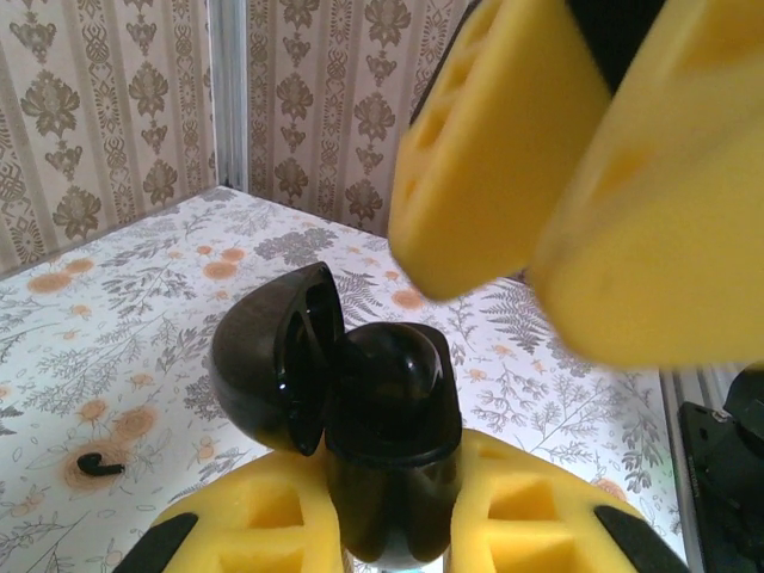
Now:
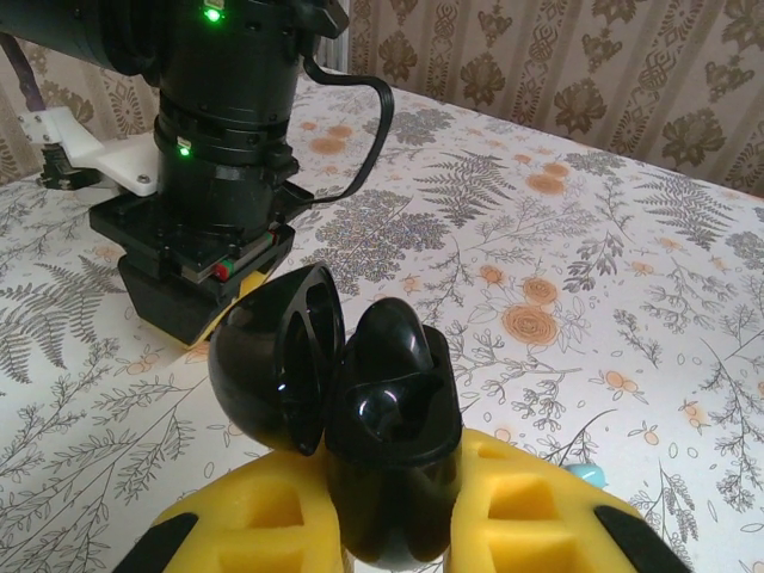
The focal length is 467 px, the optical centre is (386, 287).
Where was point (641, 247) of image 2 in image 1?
[479, 355]
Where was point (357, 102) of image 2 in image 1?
[252, 223]
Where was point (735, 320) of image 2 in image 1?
[543, 416]
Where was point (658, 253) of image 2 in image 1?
[492, 360]
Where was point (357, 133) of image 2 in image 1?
[248, 255]
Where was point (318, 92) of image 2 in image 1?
[216, 214]
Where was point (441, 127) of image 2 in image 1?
[324, 246]
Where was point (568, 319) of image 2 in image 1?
hidden
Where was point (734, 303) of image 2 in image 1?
[545, 401]
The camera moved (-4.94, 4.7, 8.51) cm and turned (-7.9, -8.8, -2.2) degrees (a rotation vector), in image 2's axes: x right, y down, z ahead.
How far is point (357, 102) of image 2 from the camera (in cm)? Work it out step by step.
Match in image 1: (252, 223)
Lens distortion: small
Corrected for the turn = (252, 223) rotated by (7.9, 8.8, 2.2) degrees = (328, 155)
Shift in y = 155 - 102 = 53 px
Pixels from centre = 155 - 287 = -132 px
Depth = (focal length · move down - pixels from centre · move ahead) / shift = (467 · 4.7 - (-132) · 8.51) / 53 = (2194.9 - (-1123.32)) / 53 = 3318.22 / 53 = 62.6 cm
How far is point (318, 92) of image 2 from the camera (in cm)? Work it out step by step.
Match in image 1: (216, 214)
Lens distortion: small
Corrected for the turn = (216, 214) rotated by (7.9, 8.8, 2.2) degrees = (294, 146)
Shift in y = 146 - 92 = 54 px
Pixels from centre = 146 - 287 = -141 px
Depth = (focal length · move down - pixels from centre · move ahead) / shift = (467 · 4.7 - (-141) · 8.51) / 54 = (2194.9 - (-1199.91)) / 54 = 3394.81 / 54 = 62.9 cm
